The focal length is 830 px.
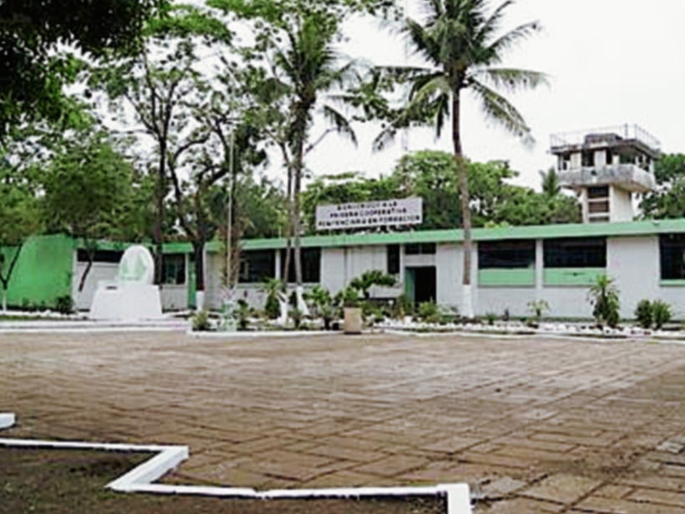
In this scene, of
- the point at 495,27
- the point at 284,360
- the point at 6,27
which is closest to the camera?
the point at 6,27

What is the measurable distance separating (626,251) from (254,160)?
12.3 meters

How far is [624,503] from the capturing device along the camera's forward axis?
3.77 m

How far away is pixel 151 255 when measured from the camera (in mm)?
27377

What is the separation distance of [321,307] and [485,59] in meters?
7.55

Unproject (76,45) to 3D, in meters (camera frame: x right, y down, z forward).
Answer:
(-1.57, -1.25, 4.91)

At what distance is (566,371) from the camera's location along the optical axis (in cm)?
1003

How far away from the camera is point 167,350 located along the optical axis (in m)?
13.4

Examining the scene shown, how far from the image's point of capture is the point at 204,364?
11.0m

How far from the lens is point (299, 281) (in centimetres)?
2328

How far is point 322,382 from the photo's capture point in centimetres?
880

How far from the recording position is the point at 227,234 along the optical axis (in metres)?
27.5

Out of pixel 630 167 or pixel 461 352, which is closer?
pixel 461 352

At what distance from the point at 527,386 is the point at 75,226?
71.4ft

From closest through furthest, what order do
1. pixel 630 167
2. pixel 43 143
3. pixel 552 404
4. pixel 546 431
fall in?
pixel 546 431
pixel 552 404
pixel 43 143
pixel 630 167

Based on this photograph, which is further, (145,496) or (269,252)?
(269,252)

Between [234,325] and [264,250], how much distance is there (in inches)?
470

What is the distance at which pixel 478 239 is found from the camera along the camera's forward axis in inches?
1022

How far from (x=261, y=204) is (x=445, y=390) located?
85.7 feet

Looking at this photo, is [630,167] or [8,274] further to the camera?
[630,167]

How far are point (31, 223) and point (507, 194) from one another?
21742mm

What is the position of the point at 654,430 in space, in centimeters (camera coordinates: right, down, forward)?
(219, 121, 580)

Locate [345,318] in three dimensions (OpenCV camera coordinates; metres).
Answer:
(0.08, 1.39, 18.81)
